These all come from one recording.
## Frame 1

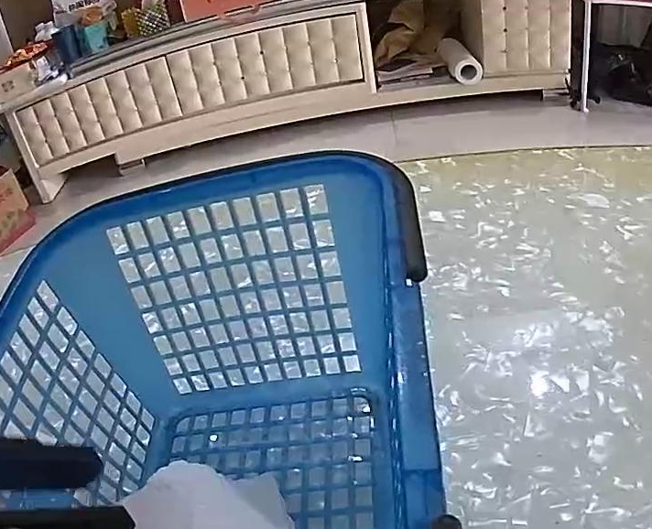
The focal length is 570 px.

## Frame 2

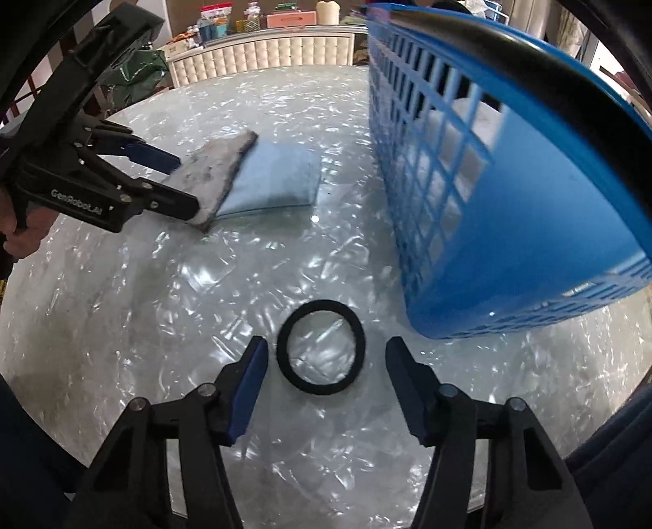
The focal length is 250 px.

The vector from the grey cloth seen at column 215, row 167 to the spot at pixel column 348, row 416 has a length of 7 in.
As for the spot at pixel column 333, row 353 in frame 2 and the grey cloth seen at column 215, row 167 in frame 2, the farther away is the grey cloth seen at column 215, row 167 in frame 2.
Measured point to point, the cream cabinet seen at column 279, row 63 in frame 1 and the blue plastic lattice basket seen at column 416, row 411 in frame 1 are 60 in apart.
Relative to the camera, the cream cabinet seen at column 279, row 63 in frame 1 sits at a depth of 60 in.
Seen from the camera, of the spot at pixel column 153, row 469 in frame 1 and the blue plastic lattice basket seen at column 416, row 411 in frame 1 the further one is the spot at pixel column 153, row 469 in frame 1.
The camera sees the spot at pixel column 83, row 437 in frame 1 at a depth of 9 in.
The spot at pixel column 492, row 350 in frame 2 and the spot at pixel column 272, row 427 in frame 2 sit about 5 in from each other.
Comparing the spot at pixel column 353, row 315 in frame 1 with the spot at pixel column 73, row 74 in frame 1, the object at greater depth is the spot at pixel column 73, row 74 in frame 1.
